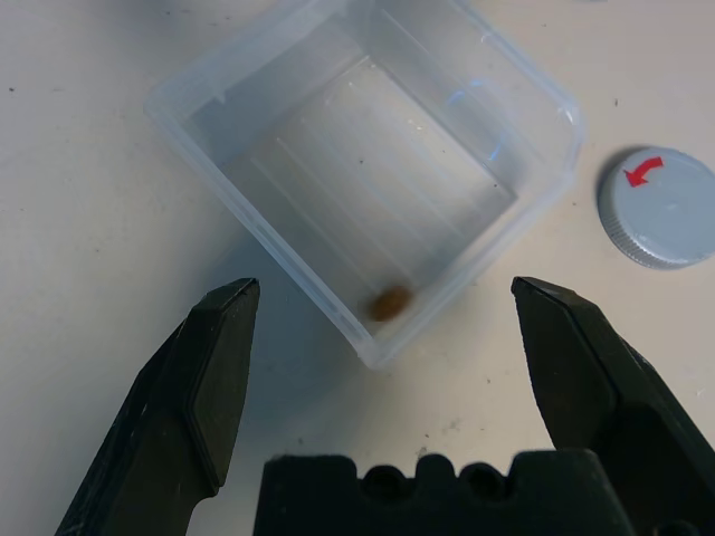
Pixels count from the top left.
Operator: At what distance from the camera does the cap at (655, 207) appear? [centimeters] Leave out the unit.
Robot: 17.1
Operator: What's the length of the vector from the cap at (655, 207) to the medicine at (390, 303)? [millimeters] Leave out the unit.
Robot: 112
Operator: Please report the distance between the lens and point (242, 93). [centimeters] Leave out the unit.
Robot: 18.9
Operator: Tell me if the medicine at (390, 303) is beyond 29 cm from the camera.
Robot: no
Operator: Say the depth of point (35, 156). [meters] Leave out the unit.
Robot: 0.181
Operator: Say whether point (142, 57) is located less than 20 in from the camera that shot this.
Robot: yes
